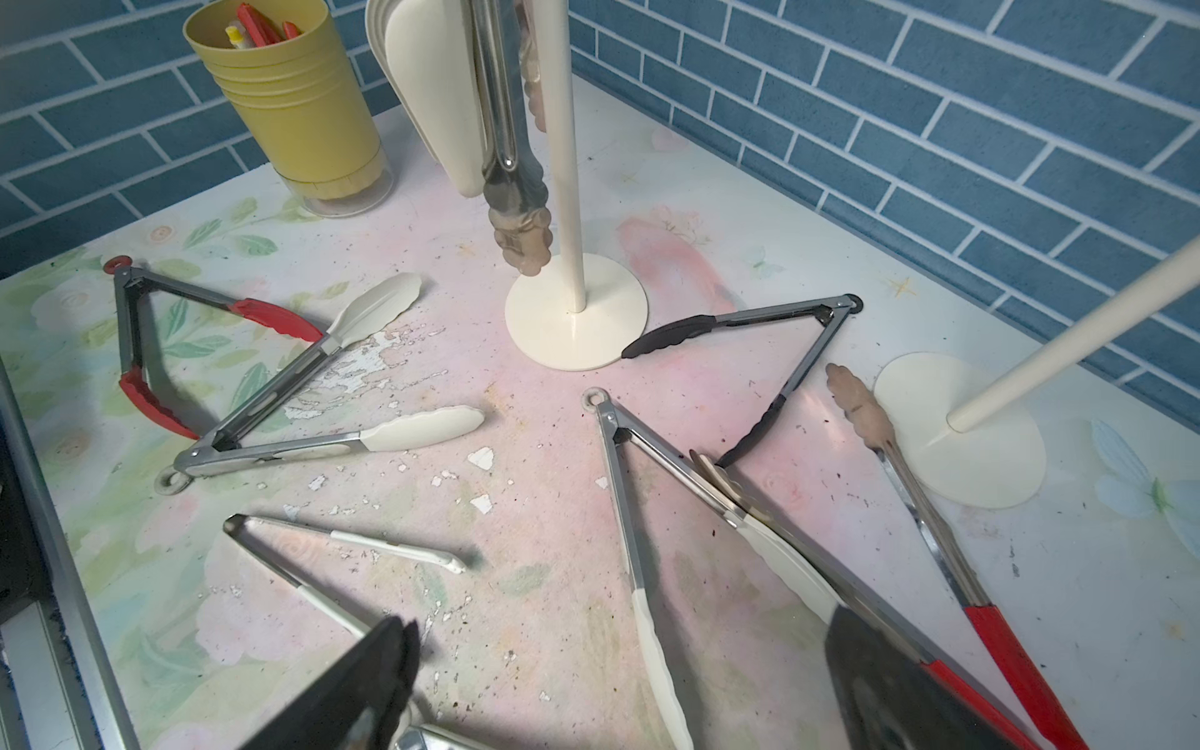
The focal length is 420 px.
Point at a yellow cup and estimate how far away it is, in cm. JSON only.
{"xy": [289, 84], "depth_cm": 37.0}
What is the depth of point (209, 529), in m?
0.314
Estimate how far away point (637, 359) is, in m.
0.401
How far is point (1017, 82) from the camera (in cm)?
35.8
